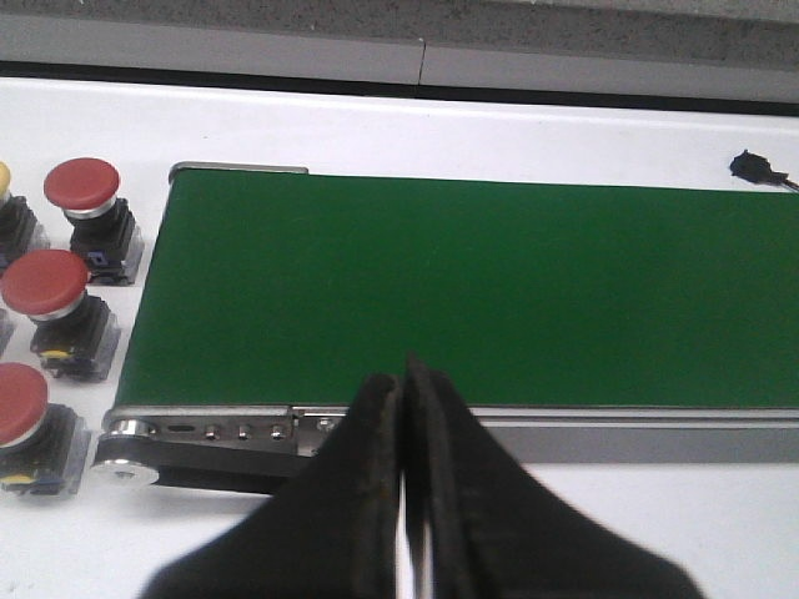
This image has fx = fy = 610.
### If I tell the robot to shift its gripper rightward in the camera frame, will that help it reach the yellow button at <4, 169>?
no

### If every pixel's x were replaced by width minus x, which side would the red button at <81, 184> land on, right or left?
right

